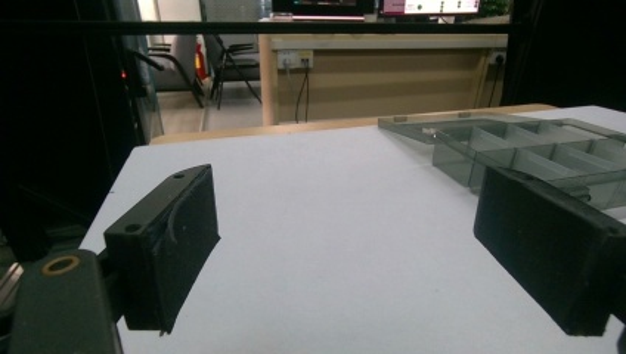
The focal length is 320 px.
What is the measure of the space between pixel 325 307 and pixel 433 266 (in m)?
0.08

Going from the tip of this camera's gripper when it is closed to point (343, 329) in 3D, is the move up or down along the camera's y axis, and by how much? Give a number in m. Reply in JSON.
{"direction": "down", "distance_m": 0.082}

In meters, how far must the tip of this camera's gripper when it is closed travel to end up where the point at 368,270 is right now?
0.13

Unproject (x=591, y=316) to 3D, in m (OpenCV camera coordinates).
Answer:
(0.063, 0.031, 0.072)

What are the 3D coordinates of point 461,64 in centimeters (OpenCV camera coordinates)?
(79.8, -61.1, 171.8)

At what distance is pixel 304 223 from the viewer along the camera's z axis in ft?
0.87

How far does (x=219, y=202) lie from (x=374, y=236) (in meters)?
0.14

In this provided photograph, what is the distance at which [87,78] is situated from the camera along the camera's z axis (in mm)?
1025

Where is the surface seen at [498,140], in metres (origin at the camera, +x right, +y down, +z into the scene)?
(0.194, -0.038, 0.335)

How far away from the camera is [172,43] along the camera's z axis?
279.8cm

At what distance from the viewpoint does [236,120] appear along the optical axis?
111.07 inches

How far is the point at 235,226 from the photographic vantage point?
10.32 inches

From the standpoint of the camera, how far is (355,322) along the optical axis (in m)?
0.18

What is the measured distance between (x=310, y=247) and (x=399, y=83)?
5.346ft

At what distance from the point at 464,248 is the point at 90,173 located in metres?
1.29

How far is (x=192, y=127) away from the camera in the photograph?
8.749 ft

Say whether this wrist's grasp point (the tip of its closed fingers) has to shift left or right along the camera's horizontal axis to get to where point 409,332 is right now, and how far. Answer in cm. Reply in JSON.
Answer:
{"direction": "right", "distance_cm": 4.3}

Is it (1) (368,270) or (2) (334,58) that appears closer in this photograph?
(1) (368,270)

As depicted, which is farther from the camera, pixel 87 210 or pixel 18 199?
pixel 87 210

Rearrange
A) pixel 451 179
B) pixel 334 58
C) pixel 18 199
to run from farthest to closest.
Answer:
pixel 334 58
pixel 18 199
pixel 451 179

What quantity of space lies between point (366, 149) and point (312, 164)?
8.2cm

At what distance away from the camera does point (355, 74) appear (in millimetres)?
1639

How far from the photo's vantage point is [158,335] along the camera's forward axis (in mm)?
171

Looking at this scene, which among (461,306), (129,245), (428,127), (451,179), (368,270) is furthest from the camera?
(428,127)

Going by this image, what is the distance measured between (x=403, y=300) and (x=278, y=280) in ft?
0.26

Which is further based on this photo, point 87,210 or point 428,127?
point 87,210

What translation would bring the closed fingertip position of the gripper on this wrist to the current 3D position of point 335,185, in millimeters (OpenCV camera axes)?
(13, 6, 214)
